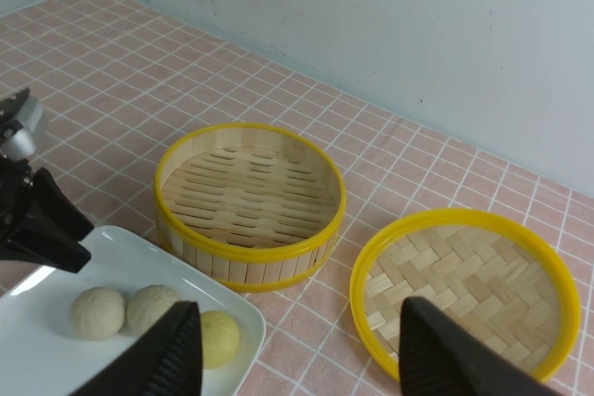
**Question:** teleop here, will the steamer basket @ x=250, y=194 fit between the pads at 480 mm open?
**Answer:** Yes

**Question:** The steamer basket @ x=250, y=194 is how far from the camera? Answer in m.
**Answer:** The steamer basket @ x=250, y=194 sits about 0.623 m away.

